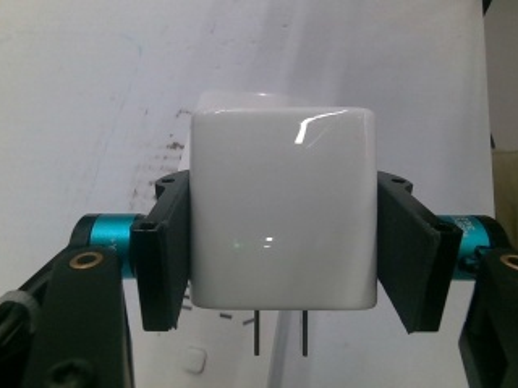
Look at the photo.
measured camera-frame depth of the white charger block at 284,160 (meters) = 0.09
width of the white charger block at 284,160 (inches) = 2
